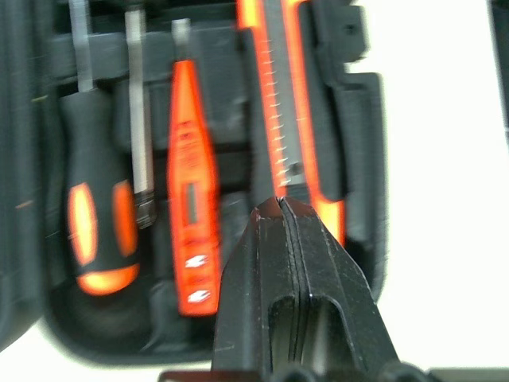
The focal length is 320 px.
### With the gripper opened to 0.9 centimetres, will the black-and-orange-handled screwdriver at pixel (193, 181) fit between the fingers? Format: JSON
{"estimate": false}

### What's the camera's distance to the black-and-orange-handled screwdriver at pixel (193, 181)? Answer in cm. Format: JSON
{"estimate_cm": 12.8}

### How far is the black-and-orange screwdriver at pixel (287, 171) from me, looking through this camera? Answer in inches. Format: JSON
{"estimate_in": 5.1}

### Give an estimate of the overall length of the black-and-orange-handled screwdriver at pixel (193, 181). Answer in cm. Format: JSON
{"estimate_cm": 12.5}

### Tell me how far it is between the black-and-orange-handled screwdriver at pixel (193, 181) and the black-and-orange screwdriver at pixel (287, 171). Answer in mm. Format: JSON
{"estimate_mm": 39}

